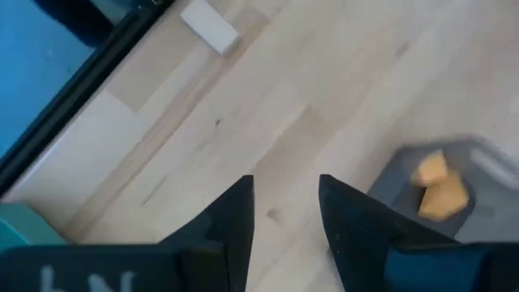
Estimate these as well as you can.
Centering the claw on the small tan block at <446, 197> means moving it 197 mm to the right and 99 mm down.
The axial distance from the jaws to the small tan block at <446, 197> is 155 mm.
